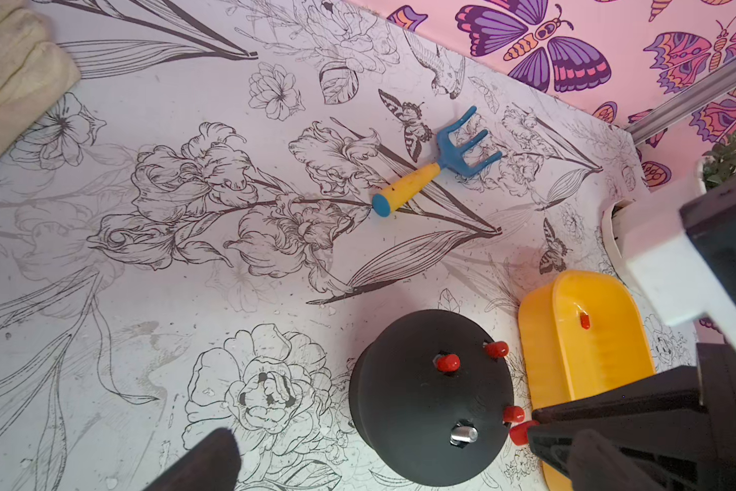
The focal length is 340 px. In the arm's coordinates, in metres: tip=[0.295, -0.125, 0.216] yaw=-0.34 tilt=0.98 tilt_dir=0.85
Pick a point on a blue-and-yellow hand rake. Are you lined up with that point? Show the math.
Blue-and-yellow hand rake: at (436, 169)
Where the gripper would land if it went straight down: (274, 429)
Gap right in the image ≈ 0.141 m
Gap up in the image ≈ 0.260 m
Image right, in the arm's axes = (cos(yaw), sin(yaw)) = (cos(-0.34), sin(-0.34)) = (0.943, -0.333)
Image up, in the arm's axes = (-sin(yaw), cos(yaw)) = (0.333, 0.943)
Move = gap right × image right + gap up × image up = 0.141 × (0.943, -0.333) + 0.260 × (0.333, 0.943) = (0.220, 0.198) m
New position = tip + move = (0.295, -0.125) + (0.220, 0.198) = (0.515, 0.073) m
Length of the move = √(0.220² + 0.198²) = 0.296 m
Lined up (within 0.02 m)? 0.296 ≥ 0.02, so no
